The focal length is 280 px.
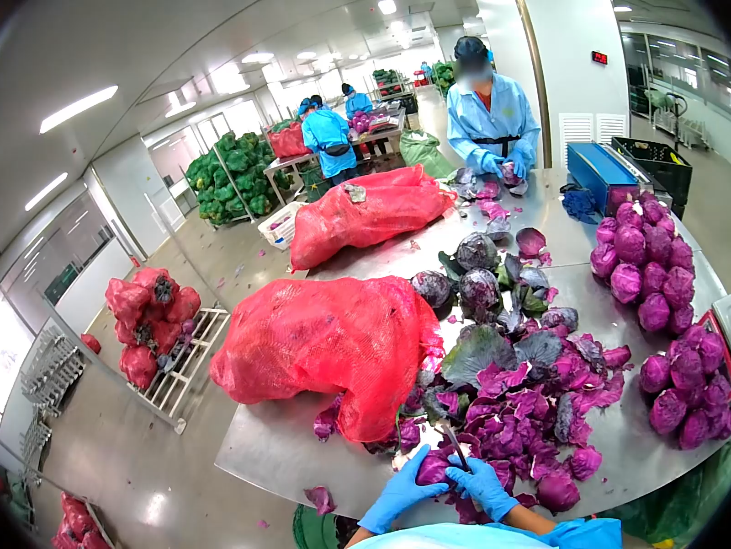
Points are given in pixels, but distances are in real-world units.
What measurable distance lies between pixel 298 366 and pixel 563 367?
60.5cm

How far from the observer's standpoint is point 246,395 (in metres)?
0.660

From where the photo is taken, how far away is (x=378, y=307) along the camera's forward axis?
0.678 m

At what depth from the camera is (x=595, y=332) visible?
56.6 cm

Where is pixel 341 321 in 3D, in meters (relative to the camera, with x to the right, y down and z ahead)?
(-0.053, 0.104, 0.615)

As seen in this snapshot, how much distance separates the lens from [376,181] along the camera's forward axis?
117.0cm

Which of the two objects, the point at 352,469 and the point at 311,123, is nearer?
the point at 352,469

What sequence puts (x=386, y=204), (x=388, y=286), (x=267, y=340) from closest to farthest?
(x=267, y=340)
(x=388, y=286)
(x=386, y=204)

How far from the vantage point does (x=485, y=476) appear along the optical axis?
36.4cm

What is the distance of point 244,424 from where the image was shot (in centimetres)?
69.2

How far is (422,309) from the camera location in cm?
75.4

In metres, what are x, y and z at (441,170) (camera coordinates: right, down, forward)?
(0.741, -1.000, 2.525)

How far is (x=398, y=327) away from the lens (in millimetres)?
640

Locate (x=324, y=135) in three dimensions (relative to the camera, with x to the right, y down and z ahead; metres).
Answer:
(-0.416, -1.416, 2.605)

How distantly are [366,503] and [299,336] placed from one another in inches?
16.75

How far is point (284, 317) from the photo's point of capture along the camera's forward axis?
2.227ft

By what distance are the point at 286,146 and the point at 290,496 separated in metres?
3.365

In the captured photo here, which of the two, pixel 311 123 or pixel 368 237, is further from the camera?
pixel 311 123

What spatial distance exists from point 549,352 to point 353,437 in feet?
1.599

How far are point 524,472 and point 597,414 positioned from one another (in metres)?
0.221

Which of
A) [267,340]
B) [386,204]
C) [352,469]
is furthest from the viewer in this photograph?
[386,204]

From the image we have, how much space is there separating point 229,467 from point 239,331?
1.335 feet
